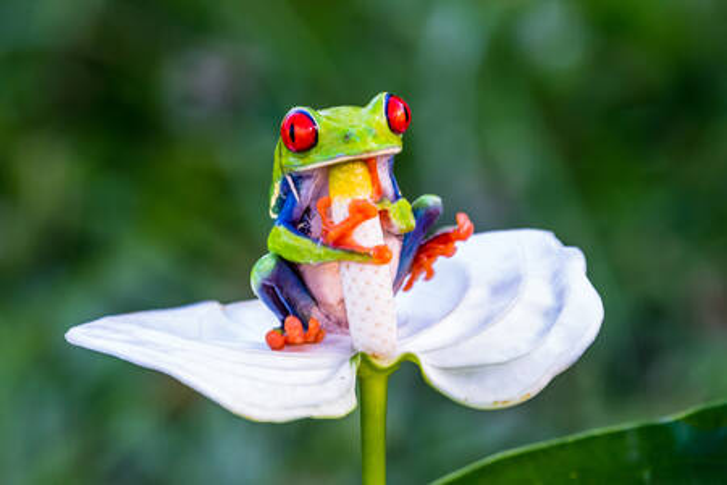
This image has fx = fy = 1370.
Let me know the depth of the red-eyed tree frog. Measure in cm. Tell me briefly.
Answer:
Approximately 24.4 cm.
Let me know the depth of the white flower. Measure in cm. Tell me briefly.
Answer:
Approximately 26.0 cm.
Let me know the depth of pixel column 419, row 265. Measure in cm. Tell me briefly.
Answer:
Approximately 26.6 cm.
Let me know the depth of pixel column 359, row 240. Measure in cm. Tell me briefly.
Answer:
Approximately 24.6 cm.
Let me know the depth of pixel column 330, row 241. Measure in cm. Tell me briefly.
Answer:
Approximately 24.4 cm.
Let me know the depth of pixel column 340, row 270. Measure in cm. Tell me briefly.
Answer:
Approximately 25.1 cm.
